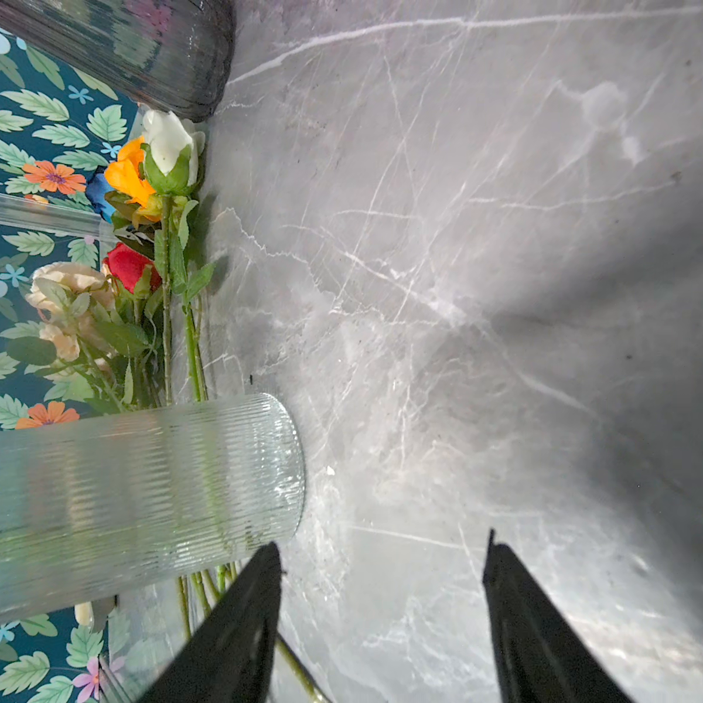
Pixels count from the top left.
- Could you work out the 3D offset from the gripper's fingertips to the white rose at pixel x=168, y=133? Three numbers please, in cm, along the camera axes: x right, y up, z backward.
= (-16.9, 20.6, -22.1)
